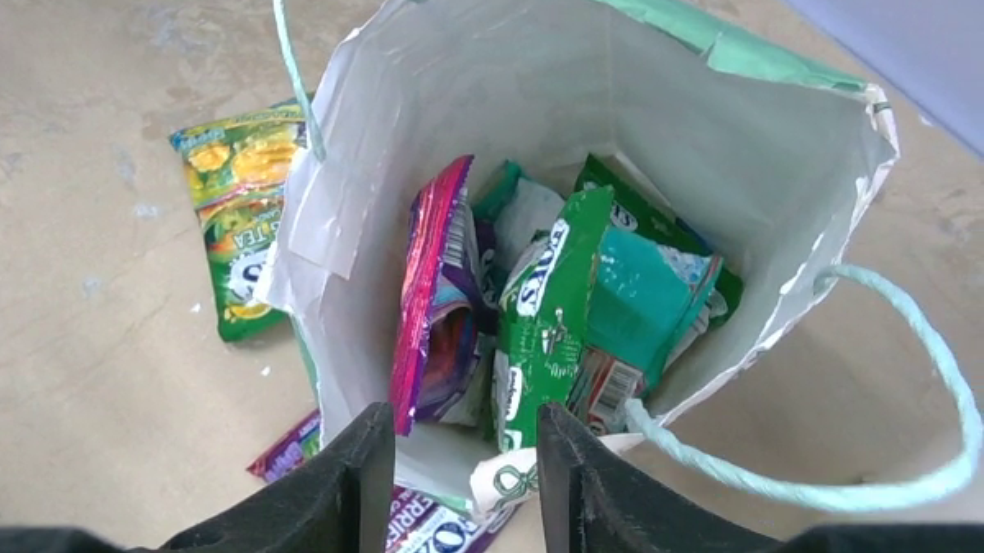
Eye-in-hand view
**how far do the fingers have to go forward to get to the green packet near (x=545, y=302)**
That'd be 9.3 centimeters.

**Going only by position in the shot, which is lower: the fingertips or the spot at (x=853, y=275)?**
The fingertips are lower in the shot.

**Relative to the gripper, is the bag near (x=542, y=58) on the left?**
nope

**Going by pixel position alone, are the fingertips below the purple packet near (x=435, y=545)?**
Nope.

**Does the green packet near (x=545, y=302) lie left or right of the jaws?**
For the green packet near (x=545, y=302), it's right.

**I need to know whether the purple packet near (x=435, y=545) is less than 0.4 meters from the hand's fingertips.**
yep

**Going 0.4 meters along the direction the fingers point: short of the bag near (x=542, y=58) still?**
nope

